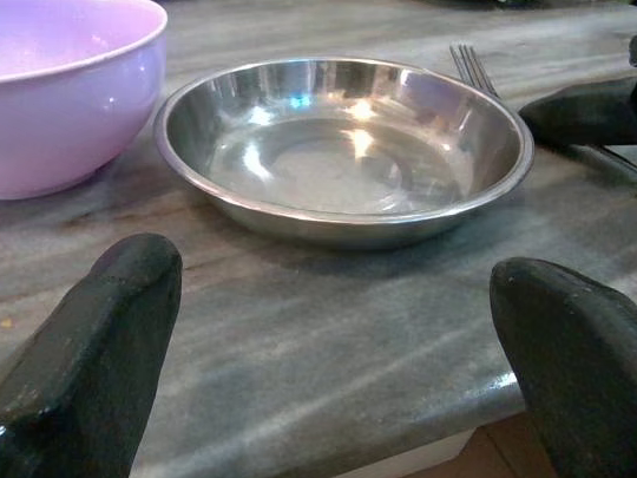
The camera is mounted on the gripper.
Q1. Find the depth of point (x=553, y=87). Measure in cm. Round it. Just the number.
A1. 31

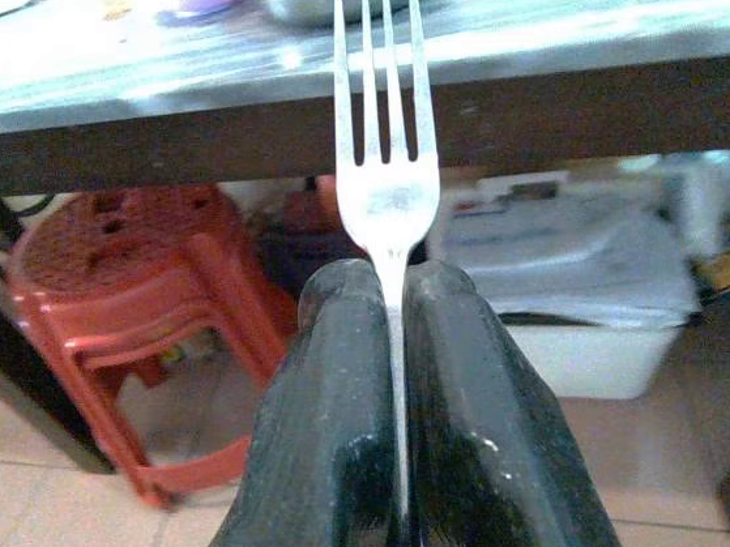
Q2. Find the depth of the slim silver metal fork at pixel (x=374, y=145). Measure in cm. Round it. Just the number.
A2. 12

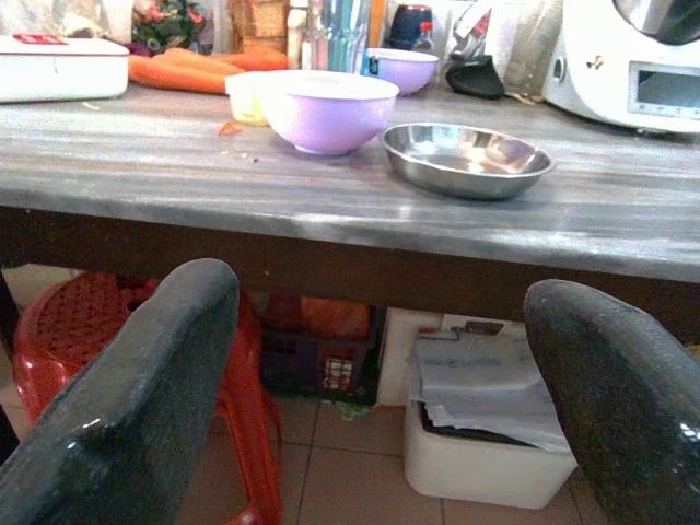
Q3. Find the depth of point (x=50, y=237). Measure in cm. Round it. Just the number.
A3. 34

